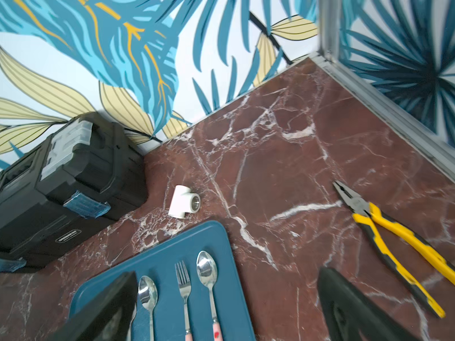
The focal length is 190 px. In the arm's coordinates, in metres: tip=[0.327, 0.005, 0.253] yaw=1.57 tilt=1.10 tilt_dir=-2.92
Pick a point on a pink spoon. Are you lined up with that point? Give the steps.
Pink spoon: pixel (206, 270)
Where the gripper would land if it went straight down: (293, 297)
Error right in the image ≈ -0.131 m
Error up in the image ≈ 0.035 m
Image right, in the arm's axes = (cos(yaw), sin(yaw)) = (cos(1.57), sin(1.57)) = (0.001, 1.000)
Image up, in the arm's axes = (-sin(yaw), cos(yaw)) = (-1.000, 0.001)
Move = error right × image right + error up × image up = -0.131 × (0.001, 1.000) + 0.035 × (-1.000, 0.001) = (-0.035, -0.131) m
Goal = tip + move = (0.327, 0.005) + (-0.035, -0.131) = (0.292, -0.126) m
Length of the move = √((-0.035)² + (-0.131)²) = 0.136 m
Lined up (within 0.02 m)? 0.136 ≥ 0.02, so no
